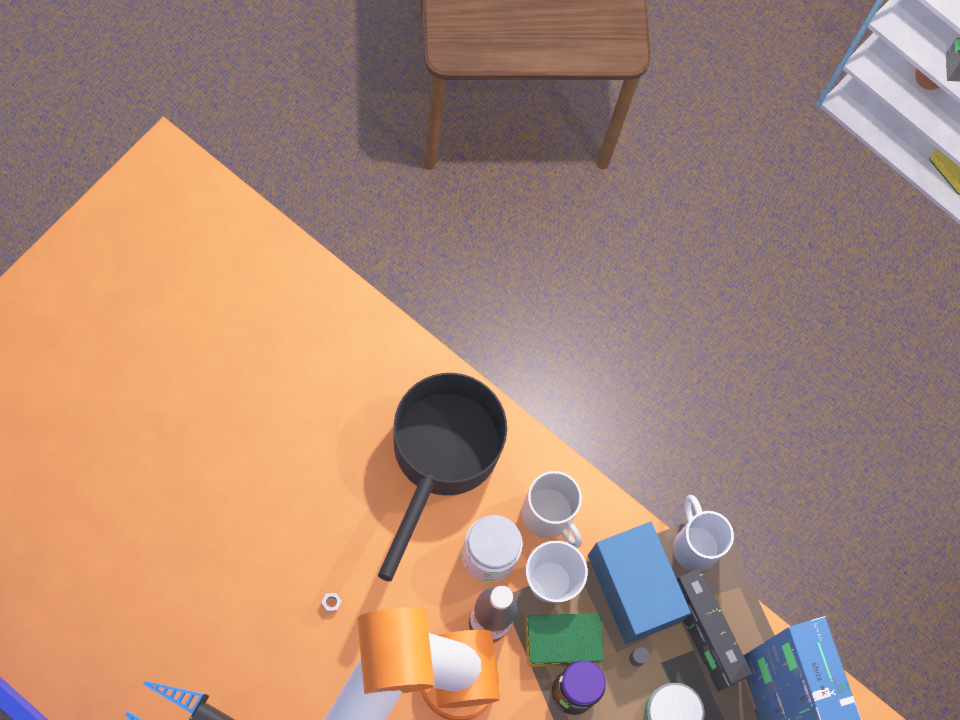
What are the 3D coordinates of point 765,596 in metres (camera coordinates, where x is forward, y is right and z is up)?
(3.450, 0.581, -0.481)

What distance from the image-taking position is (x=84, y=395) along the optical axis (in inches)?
102.15

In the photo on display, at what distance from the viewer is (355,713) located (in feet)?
6.965

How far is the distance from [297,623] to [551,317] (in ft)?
4.140

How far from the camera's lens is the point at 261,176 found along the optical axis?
3.649 metres

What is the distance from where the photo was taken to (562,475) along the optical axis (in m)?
2.509

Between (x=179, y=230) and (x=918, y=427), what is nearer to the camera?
(x=179, y=230)

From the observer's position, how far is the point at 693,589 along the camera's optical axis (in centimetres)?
247.5

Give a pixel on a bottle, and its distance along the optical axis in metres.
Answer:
[494, 611], 2.349 metres

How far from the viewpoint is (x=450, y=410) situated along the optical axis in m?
2.626

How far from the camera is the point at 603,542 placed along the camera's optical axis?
248.3 centimetres

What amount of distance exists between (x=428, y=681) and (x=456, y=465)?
22.12 inches

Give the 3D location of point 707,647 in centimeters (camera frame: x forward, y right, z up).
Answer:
(248.3, 33.3, -42.1)

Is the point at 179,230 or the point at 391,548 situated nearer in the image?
the point at 391,548

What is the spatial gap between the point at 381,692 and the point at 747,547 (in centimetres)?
152.6

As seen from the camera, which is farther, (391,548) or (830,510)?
(830,510)

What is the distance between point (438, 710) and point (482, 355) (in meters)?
1.223

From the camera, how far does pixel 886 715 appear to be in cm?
253.6

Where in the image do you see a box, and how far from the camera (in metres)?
(712, 633), 2.458 metres
